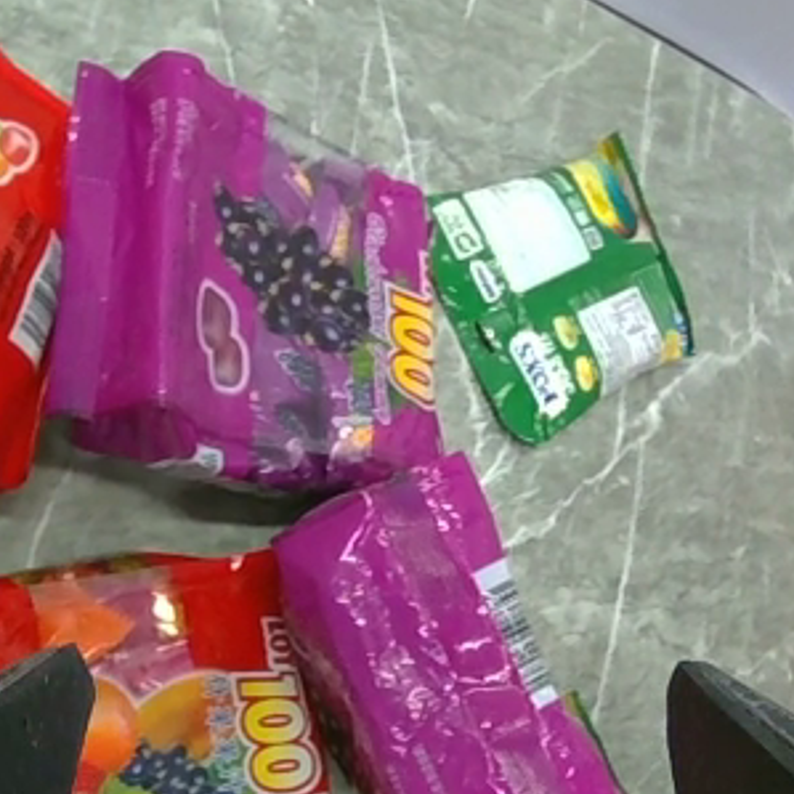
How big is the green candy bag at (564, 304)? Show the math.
Physical span ≈ 12.1 cm
Opposite edges: (516, 181), (601, 396)
Apparent span = √((601 - 516)² + (396 - 181)²) = 231 px
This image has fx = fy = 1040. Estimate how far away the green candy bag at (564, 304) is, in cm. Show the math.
Distance = focal length · physical span / apparent span = 1040 · 12.1 / 231 = 54.5 cm
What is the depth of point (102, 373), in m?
0.34
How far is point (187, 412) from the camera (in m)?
0.35
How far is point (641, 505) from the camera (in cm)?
58.9
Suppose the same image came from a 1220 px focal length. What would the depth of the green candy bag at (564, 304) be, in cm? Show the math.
Distance = focal length · physical span / apparent span = 1220 · 12.1 / 231 = 63.9 cm
